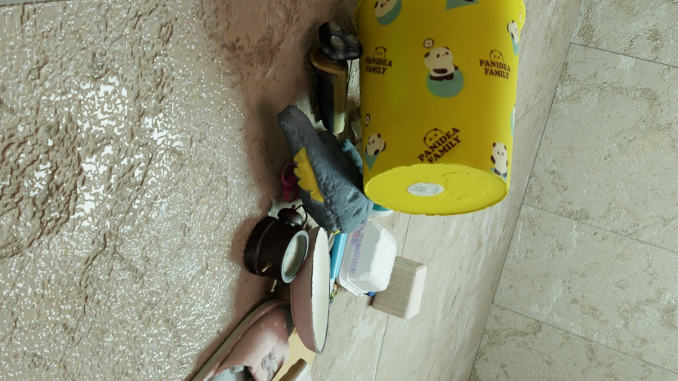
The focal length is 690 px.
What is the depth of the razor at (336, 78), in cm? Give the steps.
Edges: (340, 27), (320, 121)
Actual span across the view ≈ 12.7 cm
Span in the image = √((340 − 320)² + (121 − 27)²) = 96 px
Distance = focal length × actual span ÷ span in the image = 690 × 12.7 ÷ 96 = 91.3 cm
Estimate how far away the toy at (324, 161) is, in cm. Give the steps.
Edges: (295, 107), (333, 233)
Actual span across the view ≈ 18.2 cm
Span in the image = √((333 − 295)² + (233 − 107)²) = 132 px
Distance = focal length × actual span ÷ span in the image = 690 × 18.2 ÷ 132 = 95.1 cm
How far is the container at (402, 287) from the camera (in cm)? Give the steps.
Edges: (410, 259), (392, 315)
Actual span across the view ≈ 12.8 cm
Span in the image = √((410 − 392)² + (315 − 259)²) = 59 px
Distance = focal length × actual span ÷ span in the image = 690 × 12.8 ÷ 59 = 149.7 cm
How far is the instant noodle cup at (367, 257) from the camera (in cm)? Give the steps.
Edges: (375, 221), (357, 294)
Actual span across the view ≈ 13.8 cm
Span in the image = √((375 − 357)² + (294 − 221)²) = 75 px
Distance = focal length × actual span ÷ span in the image = 690 × 13.8 ÷ 75 = 127.0 cm
